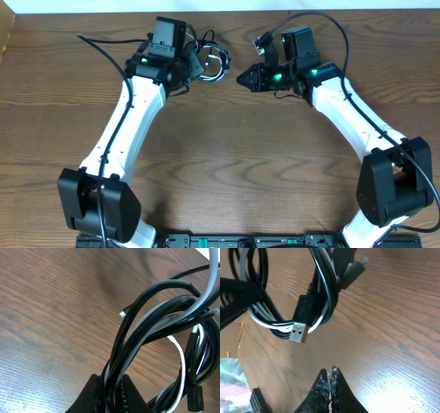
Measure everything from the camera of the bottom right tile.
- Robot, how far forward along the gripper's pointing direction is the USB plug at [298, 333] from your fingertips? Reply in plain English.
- 0.8 inches ahead.
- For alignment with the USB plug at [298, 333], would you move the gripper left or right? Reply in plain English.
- Easy: left.
